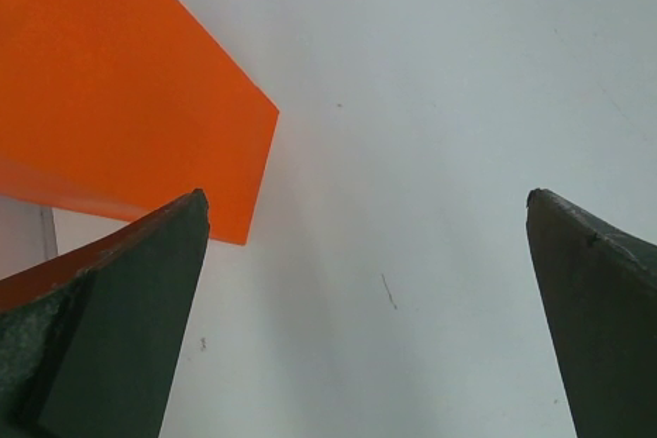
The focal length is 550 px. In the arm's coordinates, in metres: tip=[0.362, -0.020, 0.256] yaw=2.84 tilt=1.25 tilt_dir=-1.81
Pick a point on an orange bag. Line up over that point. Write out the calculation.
Orange bag: pixel (74, 90)
Going straight down, the gripper lands at: (446, 291)
Error right in the picture ≈ -0.132 m
Error up in the picture ≈ 0.066 m
Picture right, in the arm's axes = (cos(yaw), sin(yaw)) = (cos(2.84), sin(2.84)) = (-0.955, 0.297)
Picture up, in the arm's axes = (-sin(yaw), cos(yaw)) = (-0.297, -0.955)
Move = error right · picture right + error up · picture up = -0.132 · (-0.955, 0.297) + 0.066 · (-0.297, -0.955) = (0.106, -0.102) m
Target = tip + move = (0.362, -0.020) + (0.106, -0.102) = (0.468, -0.122) m
Distance to move = √(0.106² + (-0.102)²) = 0.147 m
Already lined up (within 0.02 m)? 0.147 ≥ 0.02, so no
